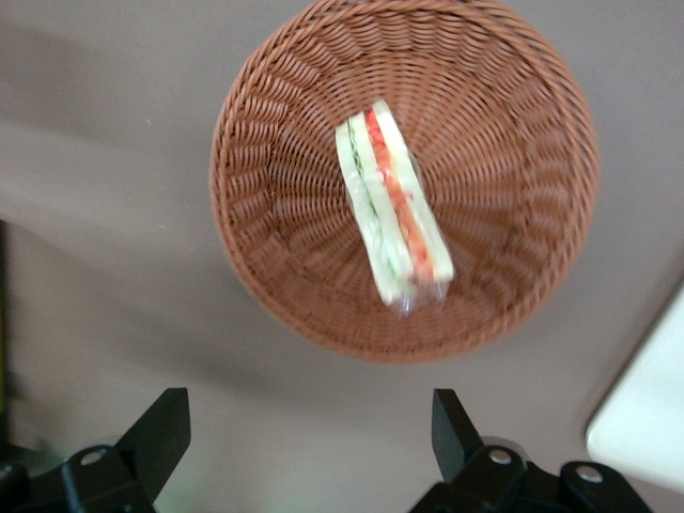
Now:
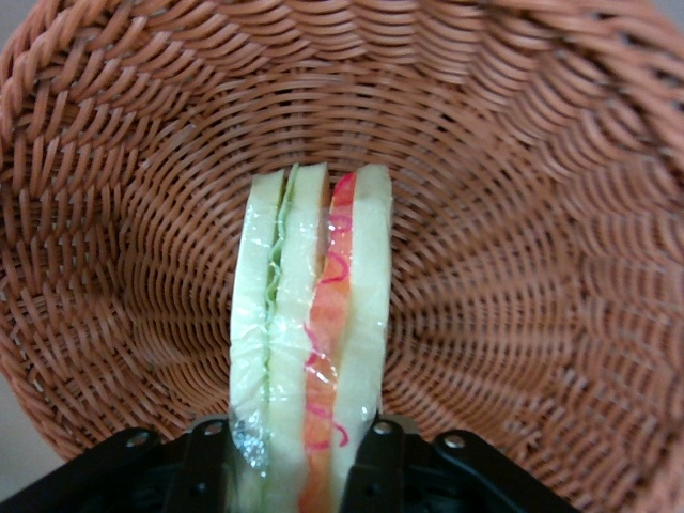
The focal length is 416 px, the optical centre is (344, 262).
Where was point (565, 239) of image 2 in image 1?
[492, 98]
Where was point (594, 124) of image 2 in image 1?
[469, 37]
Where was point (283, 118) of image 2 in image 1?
[335, 98]
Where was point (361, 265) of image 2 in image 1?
[395, 136]
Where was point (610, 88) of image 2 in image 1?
[465, 20]
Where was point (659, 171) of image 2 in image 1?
[502, 44]
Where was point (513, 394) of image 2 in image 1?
[505, 195]
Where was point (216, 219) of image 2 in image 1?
[318, 162]
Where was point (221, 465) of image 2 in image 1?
on the gripper
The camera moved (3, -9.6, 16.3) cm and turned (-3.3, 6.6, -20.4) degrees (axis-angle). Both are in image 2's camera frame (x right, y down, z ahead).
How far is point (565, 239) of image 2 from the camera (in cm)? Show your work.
In image 1: (492, 98)
Lens distortion: small
Corrected for the turn = (492, 98) rotated by (3.3, -6.6, 20.4) degrees = (494, 130)
Shift in y = 130 − 239 = -109 px
Pixels from centre = 130 − 262 = -132 px
Depth = (focal length × move down − pixels from centre × move ahead) / shift = (416 × (-9.6) − (-132) × 16.3) / (-109) = (-3993.6 − (-2151.6)) / (-109) = -1842 / (-109) = 16.9 cm
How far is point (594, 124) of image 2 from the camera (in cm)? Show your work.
In image 1: (469, 37)
Lens distortion: small
Corrected for the turn = (469, 37) rotated by (3.3, -6.6, 20.4) degrees = (495, 64)
Shift in x = 495 − 594 = -99 px
Pixels from centre = 495 − 344 = 151 px
Depth = (focal length × move right − pixels from centre × move ahead) / shift = (416 × 3 − 151 × 16.3) / (-99) = (1248 − 2461.3) / (-99) = -1213.3 / (-99) = 12.3 cm
